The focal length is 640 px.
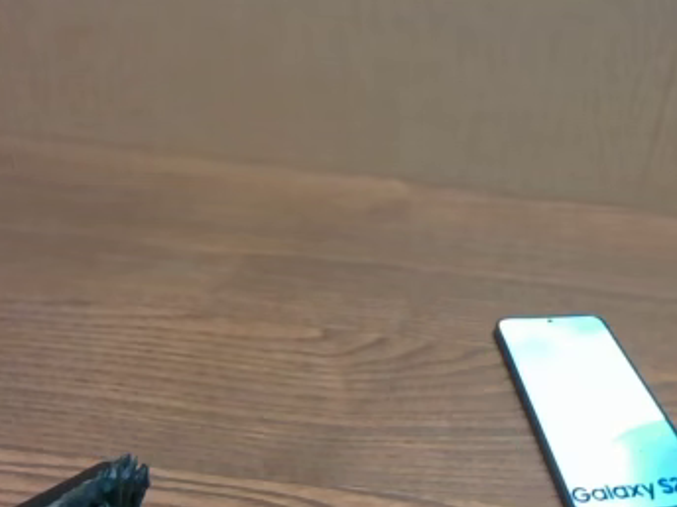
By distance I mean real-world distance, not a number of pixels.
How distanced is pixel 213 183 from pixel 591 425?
15.90 inches

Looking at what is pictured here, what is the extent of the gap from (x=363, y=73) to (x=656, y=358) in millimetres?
359

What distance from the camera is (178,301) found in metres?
0.439

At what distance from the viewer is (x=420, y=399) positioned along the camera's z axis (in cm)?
35.5

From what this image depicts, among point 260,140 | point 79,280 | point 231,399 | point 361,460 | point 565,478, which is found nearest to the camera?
point 565,478

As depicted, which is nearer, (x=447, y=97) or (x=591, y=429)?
(x=591, y=429)

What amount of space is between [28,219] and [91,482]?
1.614 ft

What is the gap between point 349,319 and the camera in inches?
16.58

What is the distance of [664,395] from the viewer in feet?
1.152

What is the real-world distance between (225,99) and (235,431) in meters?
0.378

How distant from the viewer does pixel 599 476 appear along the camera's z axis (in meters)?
0.290

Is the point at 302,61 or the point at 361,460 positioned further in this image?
the point at 302,61

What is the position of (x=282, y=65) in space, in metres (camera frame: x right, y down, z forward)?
(-0.048, -0.170, 0.603)

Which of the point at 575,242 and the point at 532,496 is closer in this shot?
the point at 532,496

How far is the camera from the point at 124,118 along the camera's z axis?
0.661 meters

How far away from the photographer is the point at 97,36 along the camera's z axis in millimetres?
631

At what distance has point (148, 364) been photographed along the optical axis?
0.384 metres

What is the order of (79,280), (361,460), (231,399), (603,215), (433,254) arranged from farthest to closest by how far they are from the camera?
1. (603,215)
2. (433,254)
3. (79,280)
4. (231,399)
5. (361,460)

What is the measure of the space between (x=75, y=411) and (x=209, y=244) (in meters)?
0.181

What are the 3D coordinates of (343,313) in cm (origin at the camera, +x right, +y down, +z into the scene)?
(0.5, 4.0, 42.8)

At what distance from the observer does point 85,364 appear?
385 millimetres

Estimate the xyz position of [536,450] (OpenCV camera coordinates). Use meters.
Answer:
(0.103, 0.103, 0.318)

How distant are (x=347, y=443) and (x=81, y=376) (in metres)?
0.154
